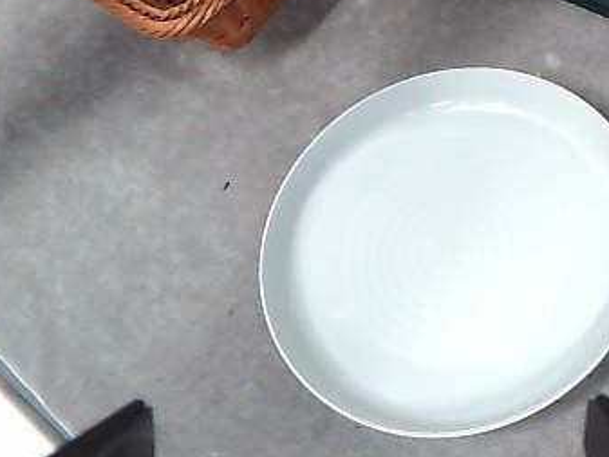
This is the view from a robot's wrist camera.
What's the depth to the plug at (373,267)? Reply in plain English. I can't spot any plug.
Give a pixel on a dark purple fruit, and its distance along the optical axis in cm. No dark purple fruit in view, so I can't say.
